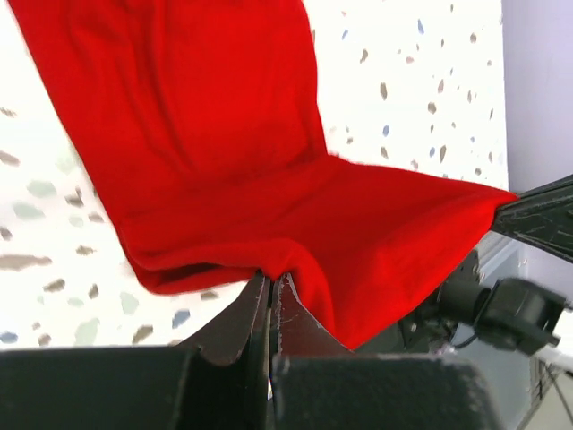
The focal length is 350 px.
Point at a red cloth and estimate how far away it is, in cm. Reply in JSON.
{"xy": [183, 98], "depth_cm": 27.0}
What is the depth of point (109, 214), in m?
0.254
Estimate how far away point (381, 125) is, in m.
0.411
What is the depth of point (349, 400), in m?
0.031
